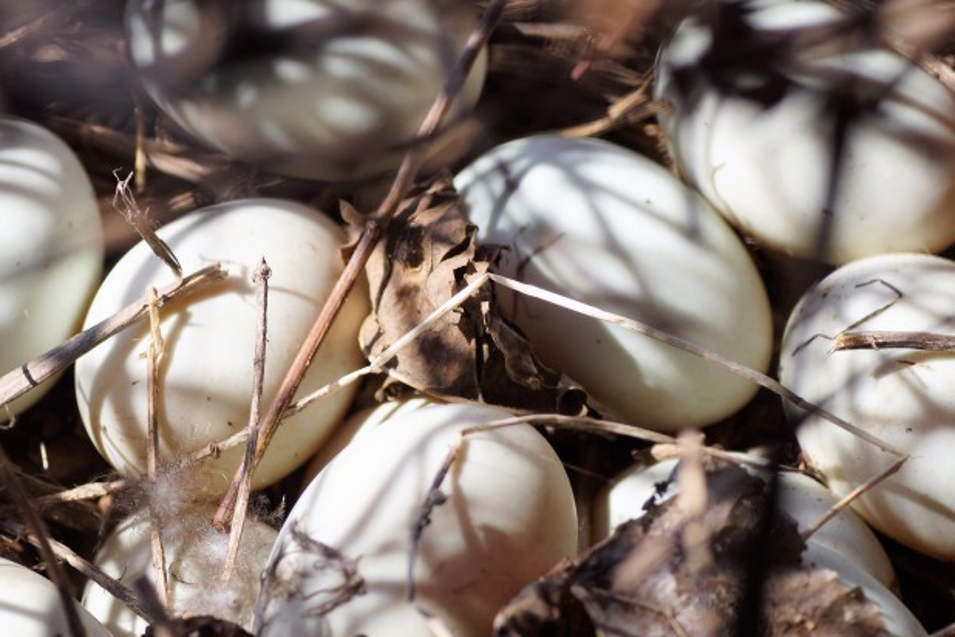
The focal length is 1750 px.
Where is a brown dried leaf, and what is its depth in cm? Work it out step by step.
Location: (456, 336)
Edges: (351, 209), (524, 407)
Span in pixels = sqrt((524 - 351)^2 + (407 - 209)^2) = 263 px
Actual span ≈ 4.2 cm
Distance = focal length * actual span / span in pixels = 1750 * 4.2 / 263 = 27.9 cm
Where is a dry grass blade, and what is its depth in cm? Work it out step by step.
Location: (697, 351)
Edges: (490, 274), (904, 456)
Span in pixels = sqrt((904 - 490)^2 + (456 - 274)^2) = 452 px
Actual span ≈ 6.9 cm
Distance = focal length * actual span / span in pixels = 1750 * 6.9 / 452 = 26.7 cm
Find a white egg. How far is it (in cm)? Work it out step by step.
Location: (297, 44)
Edges: (127, 19), (482, 68)
Span in pixels = sqrt((482 - 127)^2 + (68 - 19)^2) = 358 px
Actual span ≈ 6.0 cm
Distance = focal length * actual span / span in pixels = 1750 * 6.0 / 358 = 29.3 cm
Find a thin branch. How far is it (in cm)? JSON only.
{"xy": [22, 381], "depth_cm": 27.7}
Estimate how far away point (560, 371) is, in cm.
28.7
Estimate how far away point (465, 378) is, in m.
0.28
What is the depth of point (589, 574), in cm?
23.4
